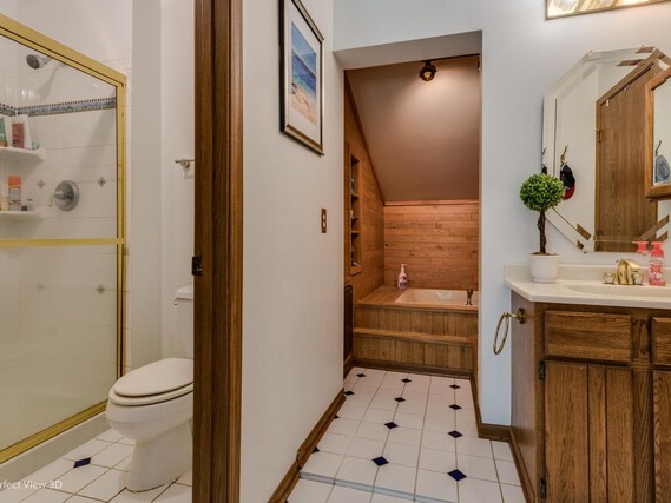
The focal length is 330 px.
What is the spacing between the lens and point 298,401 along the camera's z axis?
1610 mm

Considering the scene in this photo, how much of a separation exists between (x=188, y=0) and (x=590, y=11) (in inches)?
89.2

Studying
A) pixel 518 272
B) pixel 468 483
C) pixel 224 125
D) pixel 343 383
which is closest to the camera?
pixel 224 125

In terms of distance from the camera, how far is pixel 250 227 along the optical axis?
3.98 feet

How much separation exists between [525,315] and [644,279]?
2.24ft

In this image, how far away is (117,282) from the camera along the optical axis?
2108 millimetres

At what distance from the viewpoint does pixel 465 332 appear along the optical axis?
2.70 m

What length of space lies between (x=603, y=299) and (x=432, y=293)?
2.65 m

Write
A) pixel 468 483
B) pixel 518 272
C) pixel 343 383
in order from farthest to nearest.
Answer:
pixel 343 383, pixel 518 272, pixel 468 483

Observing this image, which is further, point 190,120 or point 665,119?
point 190,120

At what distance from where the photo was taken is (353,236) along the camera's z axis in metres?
3.19

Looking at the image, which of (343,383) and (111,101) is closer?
(111,101)

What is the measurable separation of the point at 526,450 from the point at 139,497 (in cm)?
170

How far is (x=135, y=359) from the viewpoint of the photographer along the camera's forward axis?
6.94 ft

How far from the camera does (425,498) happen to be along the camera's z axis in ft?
4.57

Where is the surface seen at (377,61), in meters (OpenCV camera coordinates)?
(0.29, -1.27, 2.20)

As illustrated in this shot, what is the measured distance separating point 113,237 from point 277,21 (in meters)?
1.59

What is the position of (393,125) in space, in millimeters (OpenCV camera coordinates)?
(544, -1180, 3071)

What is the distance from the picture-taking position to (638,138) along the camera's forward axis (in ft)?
5.27

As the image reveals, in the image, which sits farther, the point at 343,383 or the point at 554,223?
the point at 343,383

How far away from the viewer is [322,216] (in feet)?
6.42

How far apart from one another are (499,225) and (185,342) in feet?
6.05

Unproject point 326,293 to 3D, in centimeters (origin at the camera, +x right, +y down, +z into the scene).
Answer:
(-6, 26, 203)
